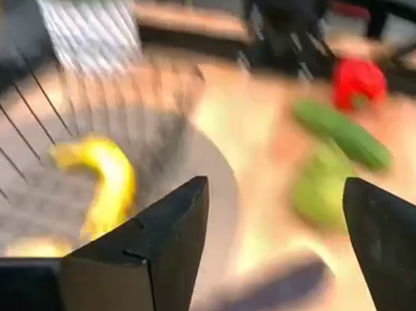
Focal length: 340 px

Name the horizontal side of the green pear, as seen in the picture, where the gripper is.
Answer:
left
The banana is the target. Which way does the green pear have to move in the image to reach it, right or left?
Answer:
left
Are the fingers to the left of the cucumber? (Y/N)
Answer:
Y
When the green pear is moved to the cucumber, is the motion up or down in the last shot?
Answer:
up
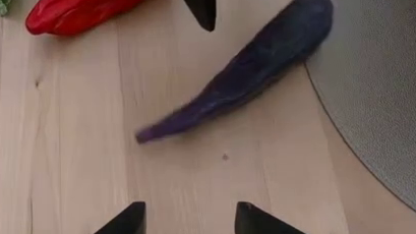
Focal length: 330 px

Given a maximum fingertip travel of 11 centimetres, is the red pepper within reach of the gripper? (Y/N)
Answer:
N
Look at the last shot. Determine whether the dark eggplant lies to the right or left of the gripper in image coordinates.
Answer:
right
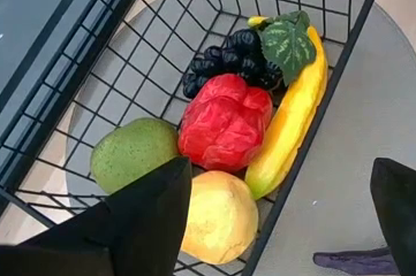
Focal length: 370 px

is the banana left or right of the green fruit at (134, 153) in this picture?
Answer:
right
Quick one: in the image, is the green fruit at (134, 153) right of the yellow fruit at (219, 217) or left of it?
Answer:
left
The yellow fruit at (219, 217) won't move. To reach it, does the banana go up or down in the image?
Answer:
down
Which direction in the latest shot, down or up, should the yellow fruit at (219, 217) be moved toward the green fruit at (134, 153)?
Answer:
up
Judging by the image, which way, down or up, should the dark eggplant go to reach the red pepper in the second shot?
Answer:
up
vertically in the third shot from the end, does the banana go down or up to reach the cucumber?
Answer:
up
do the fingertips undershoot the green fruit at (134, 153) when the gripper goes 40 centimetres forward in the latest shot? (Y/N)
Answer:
N
